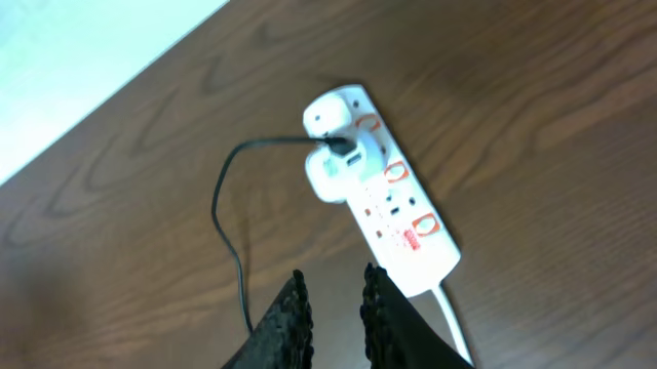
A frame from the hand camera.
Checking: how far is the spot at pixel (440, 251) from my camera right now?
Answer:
About 28.2cm
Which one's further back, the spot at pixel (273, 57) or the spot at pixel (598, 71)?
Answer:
The spot at pixel (273, 57)
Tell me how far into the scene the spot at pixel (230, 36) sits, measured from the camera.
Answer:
About 42.9cm
